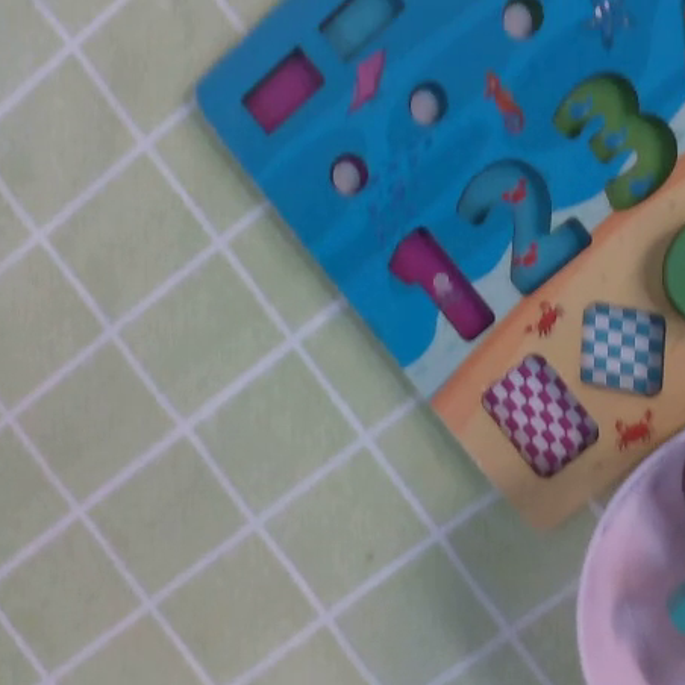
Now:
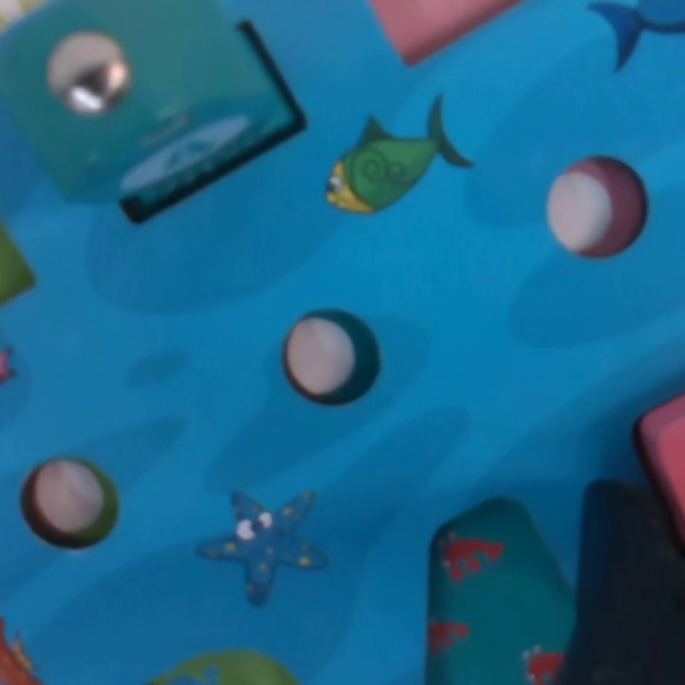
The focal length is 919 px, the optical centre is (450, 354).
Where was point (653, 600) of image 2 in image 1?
on the gripper
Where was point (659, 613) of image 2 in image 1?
on the gripper
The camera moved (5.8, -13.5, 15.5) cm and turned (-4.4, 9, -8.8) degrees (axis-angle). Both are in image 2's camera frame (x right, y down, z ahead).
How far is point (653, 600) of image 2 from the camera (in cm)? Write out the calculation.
Match in image 1: it moves with the camera, so can't triangulate
Depth by eye ≈ 8.2 cm
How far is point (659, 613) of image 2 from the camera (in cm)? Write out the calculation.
Match in image 1: it moves with the camera, so can't triangulate
Depth by eye ≈ 8.0 cm
